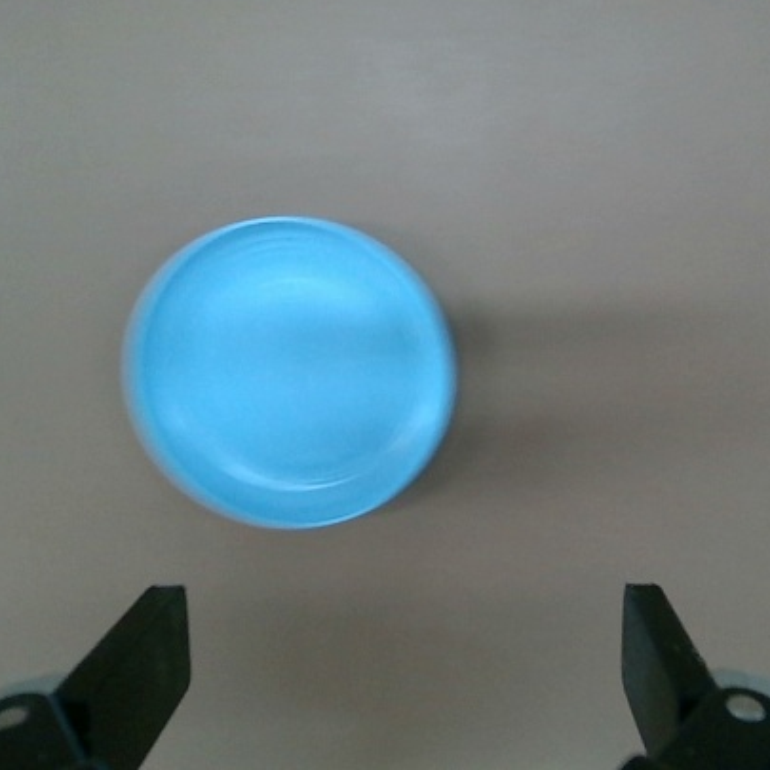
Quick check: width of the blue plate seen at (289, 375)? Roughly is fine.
About 20 centimetres
